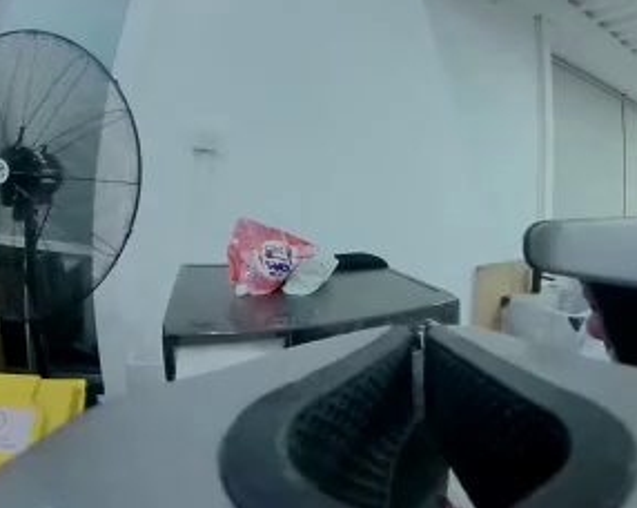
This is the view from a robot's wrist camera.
Work out which of the point at <130, 212> and the point at <357, 45> is closer to the camera. Answer: the point at <130, 212>
Estimate, in the real 3D scene, the distance from the point at <212, 335> to the point at <393, 54>. Answer: 1.43 m
Please determine whether the point at <212, 335> is closer to the camera than the point at <393, 54>. Write 1 for yes and 0 for no. Answer: 1
